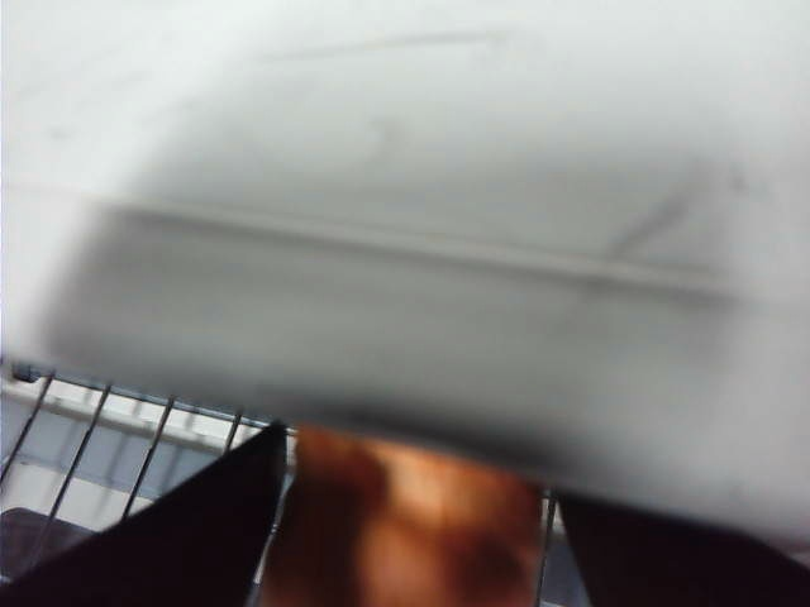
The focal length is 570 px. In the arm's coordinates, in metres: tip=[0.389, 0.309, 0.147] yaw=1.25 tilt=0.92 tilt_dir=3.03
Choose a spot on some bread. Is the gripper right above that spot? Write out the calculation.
Bread: at (406, 531)
Going straight down, the gripper lands at: (419, 438)
Offset right in the picture ≈ 0.000 m
Offset up in the picture ≈ -0.020 m
Picture right, in the arm's axes = (cos(yaw), sin(yaw)) = (cos(1.25), sin(1.25)) = (0.315, 0.949)
Picture up, in the arm's axes = (-sin(yaw), cos(yaw)) = (-0.949, 0.315)
Move = offset right × picture right + offset up × picture up = 0.000 × (0.315, 0.949) + (-0.020) × (-0.949, 0.315) = (0.019, -0.006) m
New position = tip + move = (0.389, 0.309) + (0.019, -0.006) = (0.408, 0.303) m
Length of the move = √(0.019² + (-0.006)²) = 0.01992 m
Lined up (within 0.02 m)? 0.01992 < 0.02, so yes
